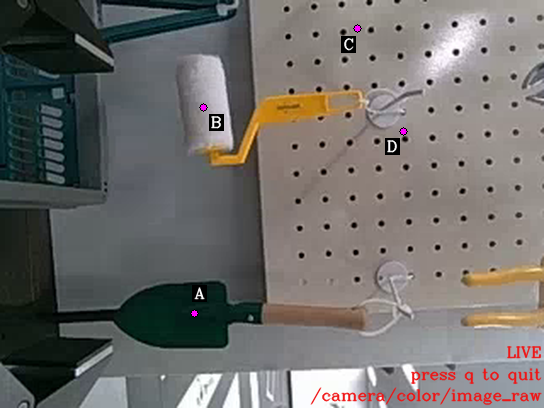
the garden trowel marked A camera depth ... 12.4 inches.
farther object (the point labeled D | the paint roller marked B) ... The point labeled D.
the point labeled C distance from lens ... 15.0 inches.
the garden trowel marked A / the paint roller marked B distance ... 6.8 inches.
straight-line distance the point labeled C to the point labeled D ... 4.7 inches.
